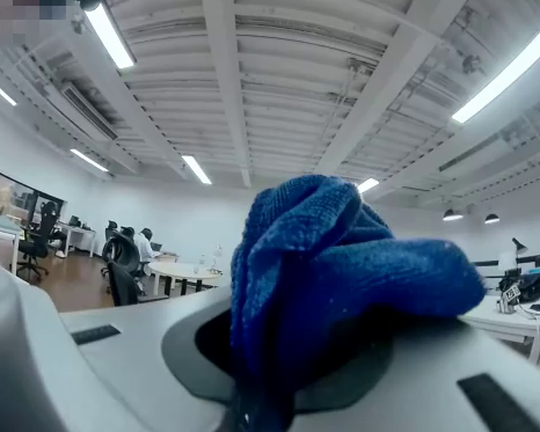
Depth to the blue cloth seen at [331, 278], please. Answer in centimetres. 7cm.
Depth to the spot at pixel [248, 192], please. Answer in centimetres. 401cm.
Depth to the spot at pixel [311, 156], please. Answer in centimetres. 309cm.
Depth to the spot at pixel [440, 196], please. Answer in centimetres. 305cm.
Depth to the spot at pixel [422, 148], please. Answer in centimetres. 223cm.
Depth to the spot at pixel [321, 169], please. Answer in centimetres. 312cm.
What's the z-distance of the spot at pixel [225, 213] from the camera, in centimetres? 388cm.
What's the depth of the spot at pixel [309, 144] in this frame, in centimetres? 269cm.
